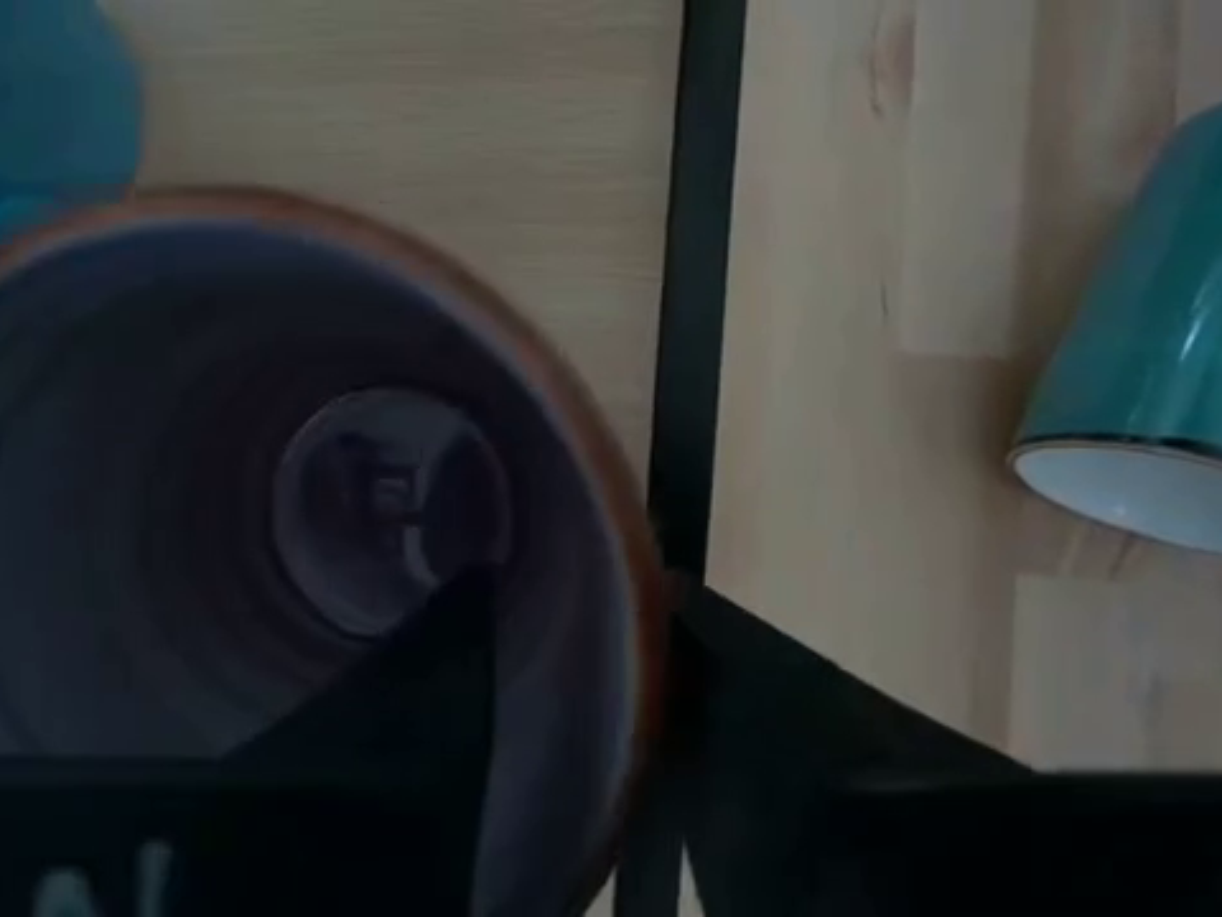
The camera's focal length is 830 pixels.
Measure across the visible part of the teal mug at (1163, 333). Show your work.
Physical size ≈ 13.1 cm
Edge pixels: (1163, 149), (1163, 541)
Size in the image = 541 - 149 = 392 px
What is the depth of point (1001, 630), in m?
0.30
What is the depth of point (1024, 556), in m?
0.30
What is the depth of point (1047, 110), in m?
0.30
